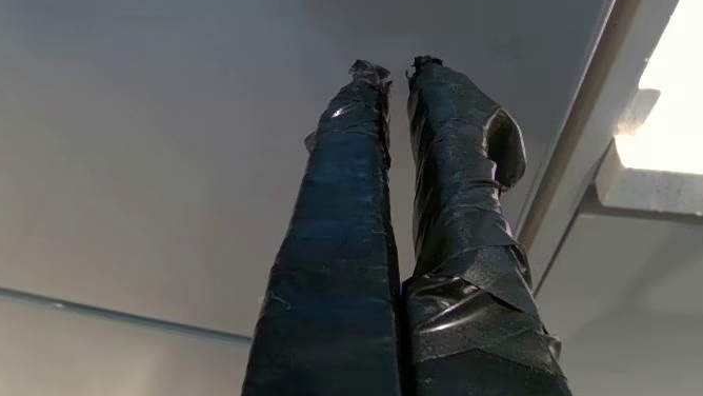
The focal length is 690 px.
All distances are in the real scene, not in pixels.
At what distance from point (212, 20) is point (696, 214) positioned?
37.6 centimetres

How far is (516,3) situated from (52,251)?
277 millimetres

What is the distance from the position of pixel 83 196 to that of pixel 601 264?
37.2cm

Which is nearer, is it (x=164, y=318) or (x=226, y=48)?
(x=226, y=48)

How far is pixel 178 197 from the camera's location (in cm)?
28.7

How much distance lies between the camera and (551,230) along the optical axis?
0.484m

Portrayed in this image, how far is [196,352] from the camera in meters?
0.428

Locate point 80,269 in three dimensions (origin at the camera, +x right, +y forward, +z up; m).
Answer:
(-0.144, 0.360, -0.038)

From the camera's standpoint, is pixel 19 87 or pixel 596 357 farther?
pixel 596 357

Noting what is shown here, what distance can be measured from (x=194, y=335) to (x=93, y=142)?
0.173 metres

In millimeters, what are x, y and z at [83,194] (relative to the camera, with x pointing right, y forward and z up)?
(-119, 299, 2)

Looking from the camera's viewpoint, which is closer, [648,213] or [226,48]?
[226,48]

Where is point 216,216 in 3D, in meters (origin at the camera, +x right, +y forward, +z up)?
(-0.058, 0.293, -0.008)

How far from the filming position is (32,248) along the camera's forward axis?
13.84 inches

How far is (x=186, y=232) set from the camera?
12.20 inches

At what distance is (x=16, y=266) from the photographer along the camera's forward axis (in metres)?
0.374

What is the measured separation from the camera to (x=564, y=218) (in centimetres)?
47.0

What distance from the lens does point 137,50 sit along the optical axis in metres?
0.211

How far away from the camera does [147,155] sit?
0.868ft

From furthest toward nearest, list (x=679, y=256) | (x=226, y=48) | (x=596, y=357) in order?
(x=596, y=357), (x=679, y=256), (x=226, y=48)

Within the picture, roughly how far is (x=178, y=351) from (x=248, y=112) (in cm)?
24.8

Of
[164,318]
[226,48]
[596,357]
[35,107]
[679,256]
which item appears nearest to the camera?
[226,48]

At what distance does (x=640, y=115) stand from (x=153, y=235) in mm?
276
